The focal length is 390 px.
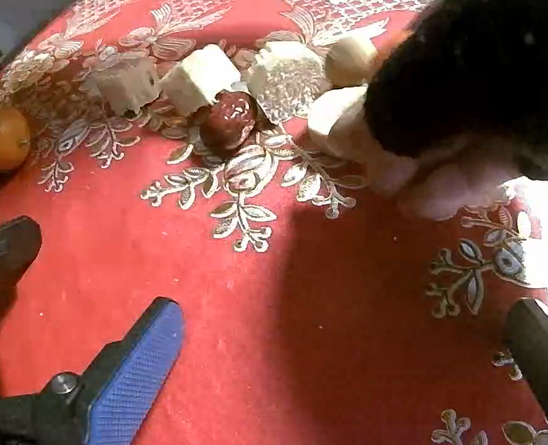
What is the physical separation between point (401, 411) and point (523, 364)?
1.46 inches

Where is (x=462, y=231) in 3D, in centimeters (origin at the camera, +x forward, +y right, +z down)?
(12.3, 6.6, 0.4)

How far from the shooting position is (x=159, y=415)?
4.22 inches

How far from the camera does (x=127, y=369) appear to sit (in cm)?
8.8

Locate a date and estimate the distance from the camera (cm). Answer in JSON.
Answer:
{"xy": [230, 125], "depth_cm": 14.7}

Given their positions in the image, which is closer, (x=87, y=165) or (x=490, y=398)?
(x=490, y=398)

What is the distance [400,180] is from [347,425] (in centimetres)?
7.6

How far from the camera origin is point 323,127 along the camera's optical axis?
0.456ft

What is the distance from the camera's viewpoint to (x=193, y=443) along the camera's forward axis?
0.333 feet

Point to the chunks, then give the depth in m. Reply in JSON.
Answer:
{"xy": [202, 82], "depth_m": 0.150}

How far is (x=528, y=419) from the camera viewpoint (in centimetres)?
8.6

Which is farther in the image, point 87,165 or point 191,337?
point 87,165

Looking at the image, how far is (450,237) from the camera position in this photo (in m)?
0.12

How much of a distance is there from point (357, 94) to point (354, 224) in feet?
0.17

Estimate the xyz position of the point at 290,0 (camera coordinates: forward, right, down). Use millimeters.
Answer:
(229, 6, -149)

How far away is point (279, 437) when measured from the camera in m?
0.10

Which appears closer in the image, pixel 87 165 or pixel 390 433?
pixel 390 433

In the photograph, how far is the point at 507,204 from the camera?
0.12 metres

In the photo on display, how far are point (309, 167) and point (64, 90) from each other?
17.6 centimetres
